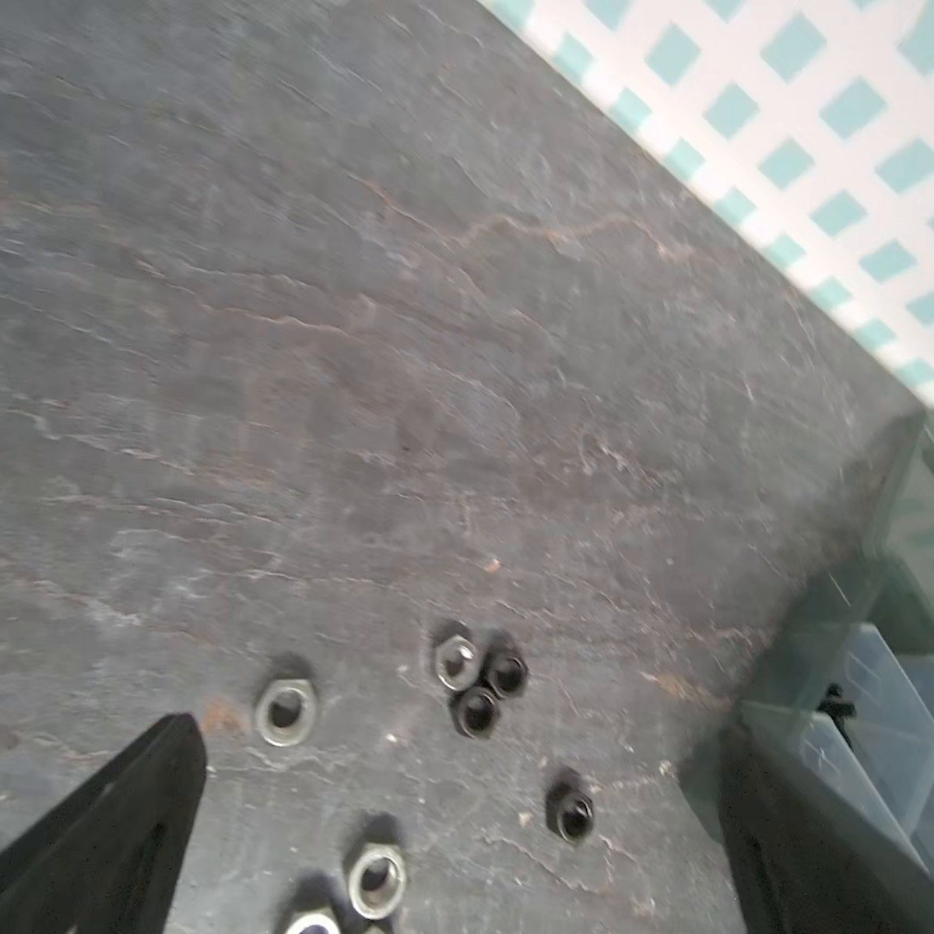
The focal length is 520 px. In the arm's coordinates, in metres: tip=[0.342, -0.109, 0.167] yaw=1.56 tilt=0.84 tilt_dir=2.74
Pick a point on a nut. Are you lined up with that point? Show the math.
Nut: at (285, 714)
Where the gripper would land if lowered straight down: (314, 675)
Gap right in the picture ≈ -0.011 m
Gap up in the picture ≈ -0.014 m
Picture right, in the arm's axes = (cos(yaw), sin(yaw)) = (cos(1.56), sin(1.56)) = (0.011, 1.000)
Picture up, in the arm's axes = (-sin(yaw), cos(yaw)) = (-1.000, 0.011)
Move = gap right · picture right + gap up · picture up = -0.011 · (0.011, 1.000) + (-0.014) · (-1.000, 0.011) = (0.014, -0.011) m
Target = tip + move = (0.342, -0.109) + (0.014, -0.011) = (0.356, -0.120) m
Distance to move = √(0.014² + (-0.011)²) = 0.018 m
Lined up (within 0.02 m)? 0.018 < 0.02, so yes
